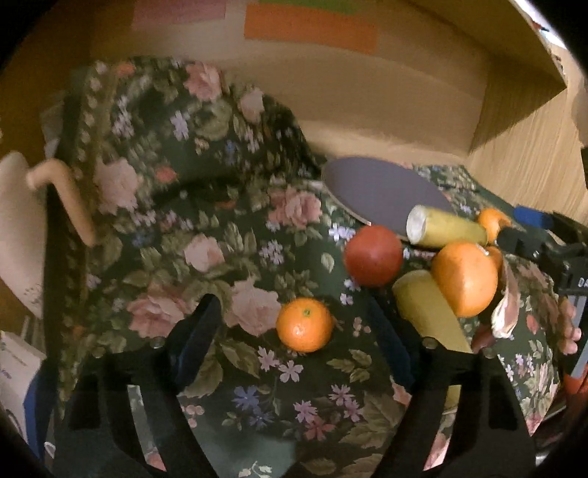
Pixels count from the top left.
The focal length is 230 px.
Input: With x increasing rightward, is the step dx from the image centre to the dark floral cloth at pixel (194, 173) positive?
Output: No
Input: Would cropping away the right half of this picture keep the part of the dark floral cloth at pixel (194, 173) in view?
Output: Yes
